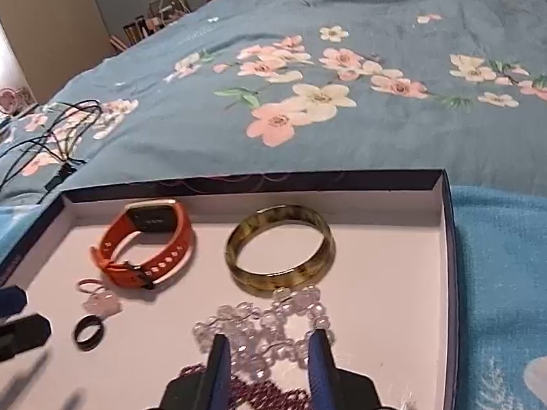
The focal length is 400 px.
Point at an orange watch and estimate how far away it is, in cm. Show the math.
Position in the image: (154, 215)
Endpoints: (110, 282), (181, 205)
Size in pixels = √((181 − 110)² + (282 − 205)²) = 105 px
Actual size ≈ 6.7 cm
Depth = focal length × actual size ÷ size in pixels = 400 × 6.7 ÷ 105 = 25.5 cm
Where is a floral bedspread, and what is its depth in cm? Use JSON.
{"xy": [407, 53], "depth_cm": 65.5}
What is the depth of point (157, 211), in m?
0.259
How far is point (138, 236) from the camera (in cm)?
27.7
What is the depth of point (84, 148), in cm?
75.1
